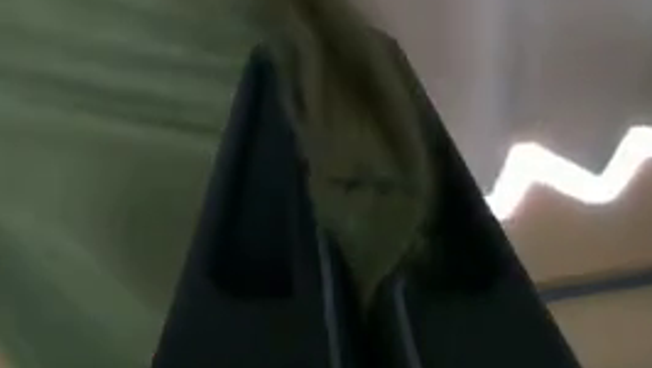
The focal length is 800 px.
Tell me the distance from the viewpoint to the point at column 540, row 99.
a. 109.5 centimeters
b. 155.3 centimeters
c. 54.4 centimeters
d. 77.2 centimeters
a
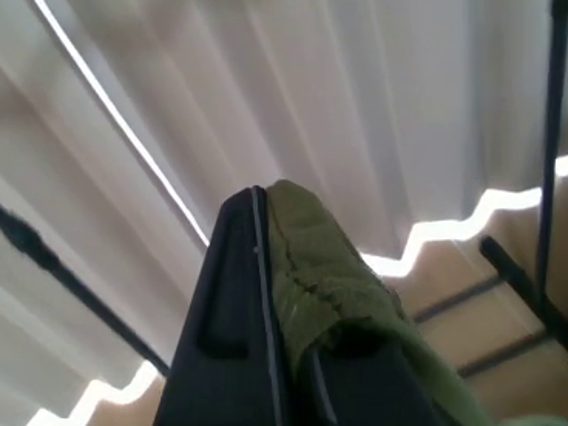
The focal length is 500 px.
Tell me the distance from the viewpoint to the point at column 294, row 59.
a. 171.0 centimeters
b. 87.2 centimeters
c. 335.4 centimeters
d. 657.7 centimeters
b
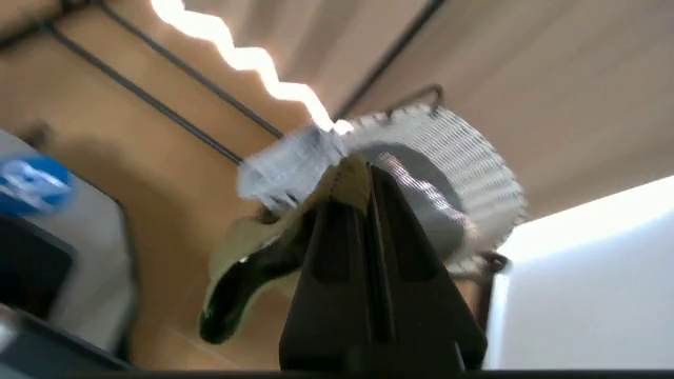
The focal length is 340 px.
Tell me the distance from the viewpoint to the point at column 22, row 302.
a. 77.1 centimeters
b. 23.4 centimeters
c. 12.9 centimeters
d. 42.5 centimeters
d
